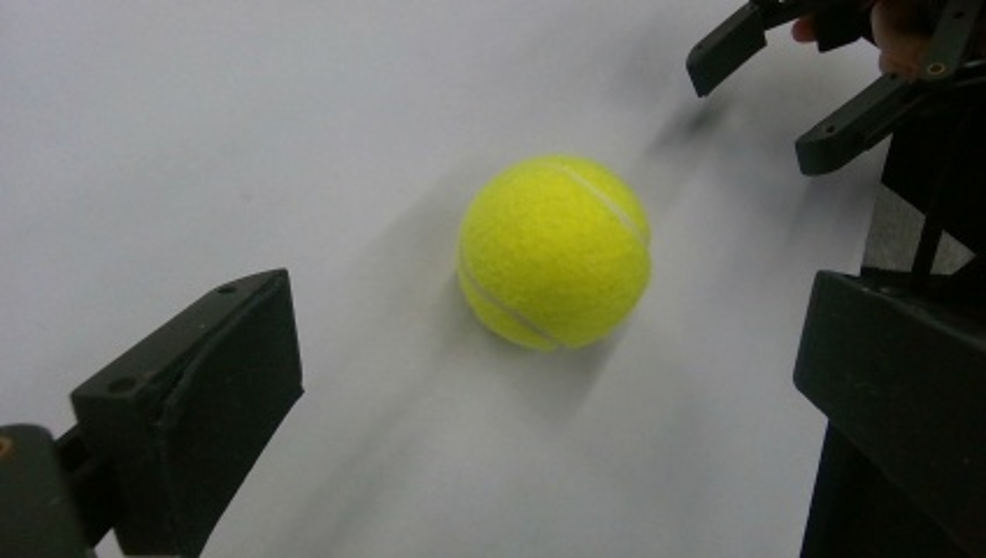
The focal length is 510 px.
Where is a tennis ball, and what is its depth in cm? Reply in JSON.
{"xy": [556, 229], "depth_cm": 14.6}
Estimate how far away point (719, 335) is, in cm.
22.3
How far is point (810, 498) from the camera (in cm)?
20.1
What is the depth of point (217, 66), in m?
0.216
